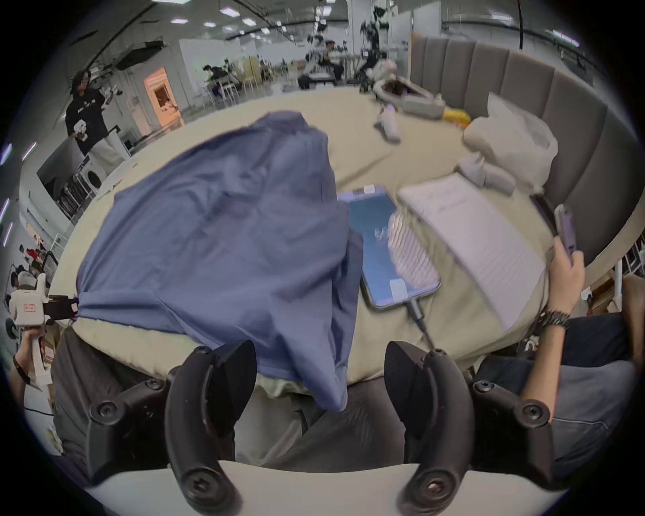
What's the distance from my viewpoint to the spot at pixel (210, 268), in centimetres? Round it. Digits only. 18
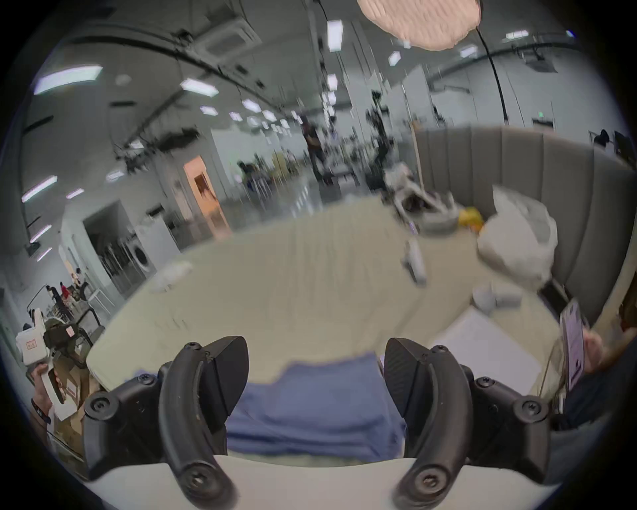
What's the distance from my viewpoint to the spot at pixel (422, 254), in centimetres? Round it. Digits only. 50
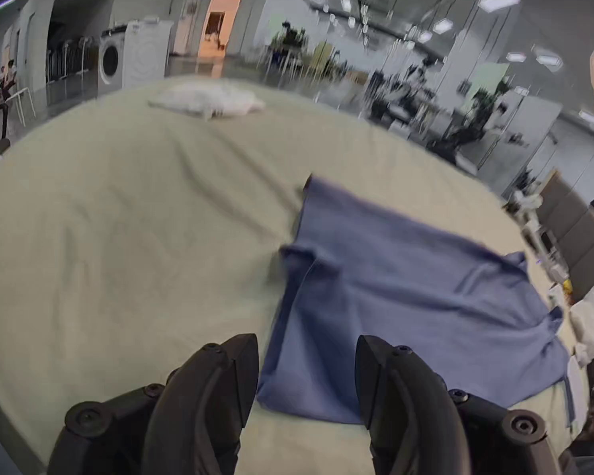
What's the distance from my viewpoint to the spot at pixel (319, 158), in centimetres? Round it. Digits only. 43
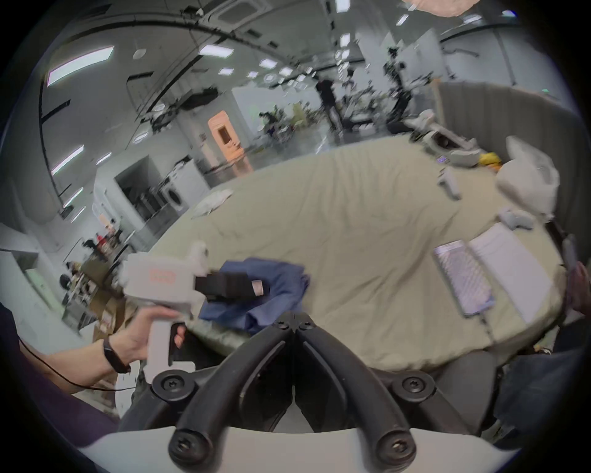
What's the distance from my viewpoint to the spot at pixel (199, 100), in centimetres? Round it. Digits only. 490
